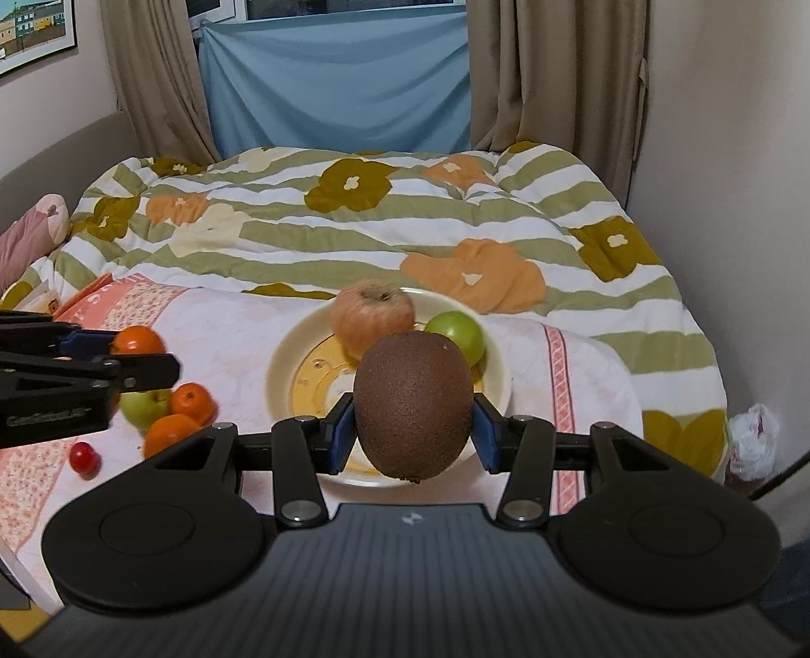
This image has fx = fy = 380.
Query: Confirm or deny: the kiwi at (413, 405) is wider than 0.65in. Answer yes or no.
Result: yes
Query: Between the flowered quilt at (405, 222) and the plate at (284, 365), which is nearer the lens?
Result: The plate is nearer the lens.
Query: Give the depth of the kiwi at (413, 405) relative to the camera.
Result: Approximately 11.8cm.
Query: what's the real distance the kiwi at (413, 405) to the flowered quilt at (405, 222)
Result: I'd say 75.1cm.
